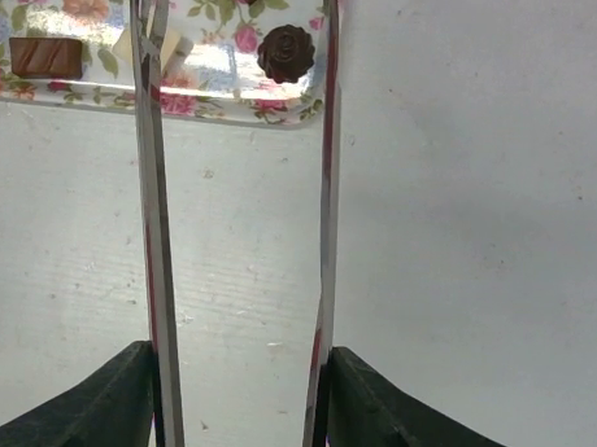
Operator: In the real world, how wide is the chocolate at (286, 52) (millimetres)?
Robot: 29
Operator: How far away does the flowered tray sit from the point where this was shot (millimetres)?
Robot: 301
